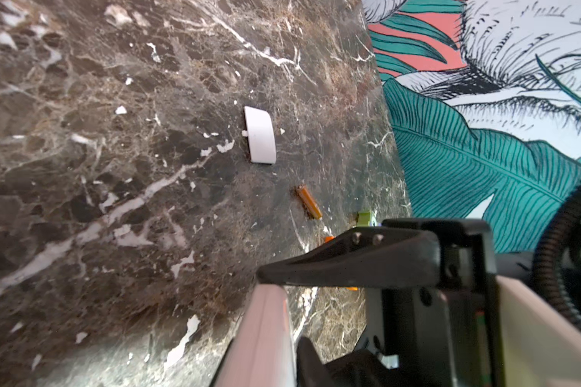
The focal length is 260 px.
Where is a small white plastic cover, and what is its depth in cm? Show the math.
Position in the image: (261, 139)
Endpoints: (257, 109), (264, 163)
Size in the image = sqrt((264 - 257)^2 + (163 - 109)^2) = 54 px
Actual size ≈ 4.8 cm
Depth = focal length * actual size / size in the image = 260 * 4.8 / 54 = 23.1 cm
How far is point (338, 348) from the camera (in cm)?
28.9
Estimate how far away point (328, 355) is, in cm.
27.2
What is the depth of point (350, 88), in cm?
45.3
